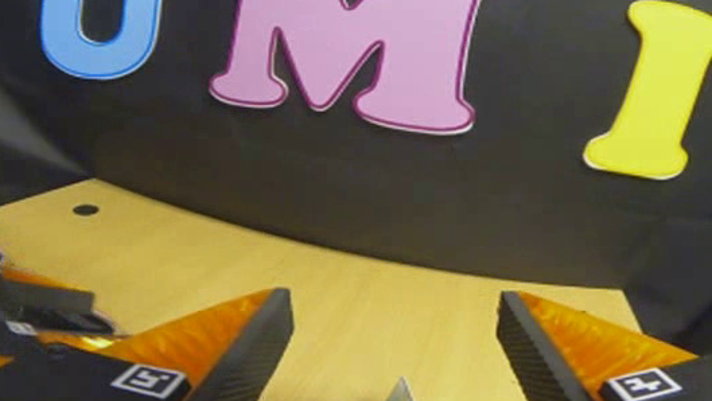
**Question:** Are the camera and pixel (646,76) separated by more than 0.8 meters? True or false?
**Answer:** False

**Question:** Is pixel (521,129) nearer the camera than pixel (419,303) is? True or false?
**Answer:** True

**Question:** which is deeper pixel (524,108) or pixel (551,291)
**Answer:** pixel (551,291)

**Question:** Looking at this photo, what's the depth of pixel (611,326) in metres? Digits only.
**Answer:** 0.105

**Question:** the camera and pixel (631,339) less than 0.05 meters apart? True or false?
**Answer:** False

